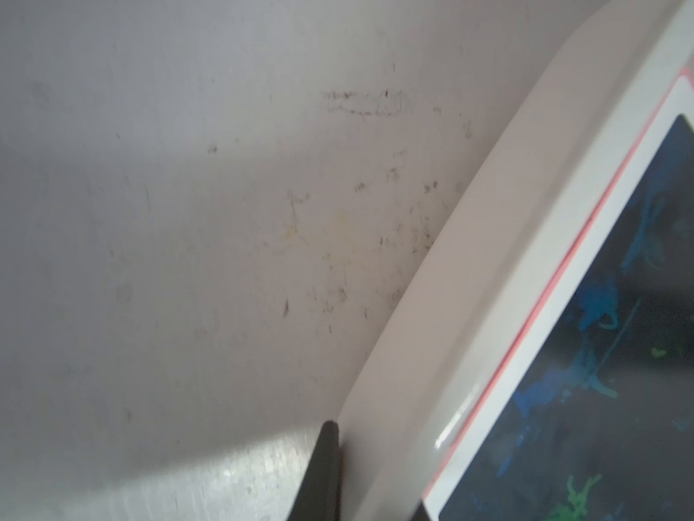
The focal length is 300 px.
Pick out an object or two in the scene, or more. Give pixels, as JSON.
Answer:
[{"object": "storage box", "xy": [458, 315]}]

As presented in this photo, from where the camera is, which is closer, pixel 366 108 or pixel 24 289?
pixel 24 289

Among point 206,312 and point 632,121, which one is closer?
point 632,121

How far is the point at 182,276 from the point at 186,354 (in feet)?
0.083

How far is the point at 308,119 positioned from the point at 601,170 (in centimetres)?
8.7

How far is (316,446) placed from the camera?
78 mm

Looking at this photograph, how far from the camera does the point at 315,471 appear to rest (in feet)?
0.225

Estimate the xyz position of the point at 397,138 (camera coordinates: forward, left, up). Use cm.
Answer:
(12.3, -2.1, 4.6)

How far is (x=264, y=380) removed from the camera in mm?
108

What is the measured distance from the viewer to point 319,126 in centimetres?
11.2

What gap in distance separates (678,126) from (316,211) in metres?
0.118

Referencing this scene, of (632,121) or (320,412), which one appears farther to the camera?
(320,412)

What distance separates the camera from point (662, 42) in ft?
0.211

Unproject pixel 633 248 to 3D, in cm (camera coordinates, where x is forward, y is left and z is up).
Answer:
(11.1, -10.2, 0.4)

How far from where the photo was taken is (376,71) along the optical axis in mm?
119

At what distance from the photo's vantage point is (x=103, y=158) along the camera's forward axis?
9.0 cm

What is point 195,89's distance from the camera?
98 millimetres

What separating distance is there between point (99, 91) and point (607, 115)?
0.437ft
